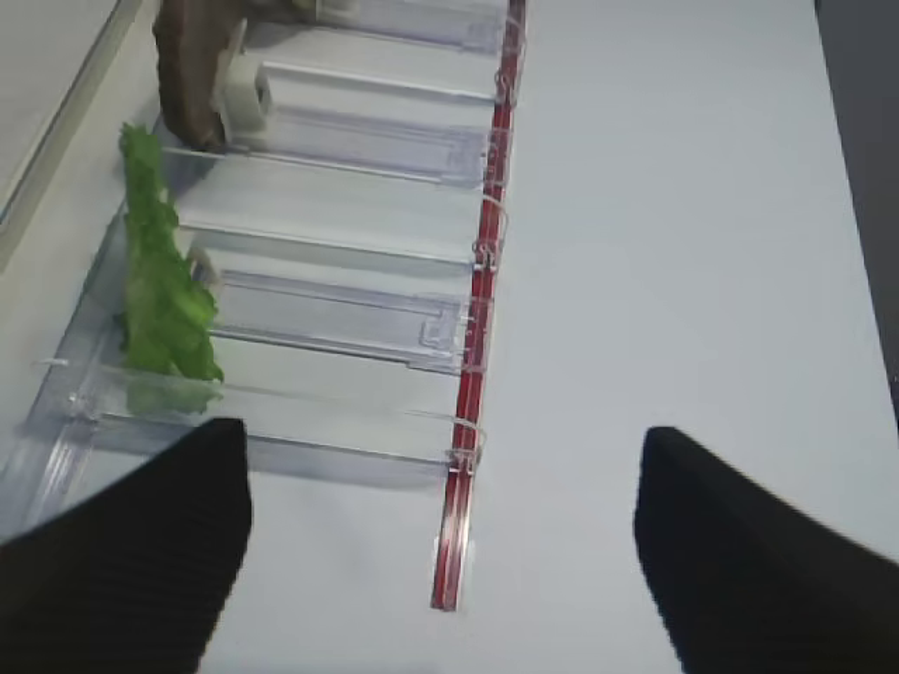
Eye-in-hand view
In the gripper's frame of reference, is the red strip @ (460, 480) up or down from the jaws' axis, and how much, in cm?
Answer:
10.9 cm down
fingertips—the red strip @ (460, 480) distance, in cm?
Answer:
18.2 cm
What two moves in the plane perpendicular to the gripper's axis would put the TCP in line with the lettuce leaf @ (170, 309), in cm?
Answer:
10.2 cm left and 2.2 cm down
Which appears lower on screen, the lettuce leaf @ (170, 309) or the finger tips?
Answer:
the finger tips
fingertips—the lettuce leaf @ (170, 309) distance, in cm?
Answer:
16.6 cm
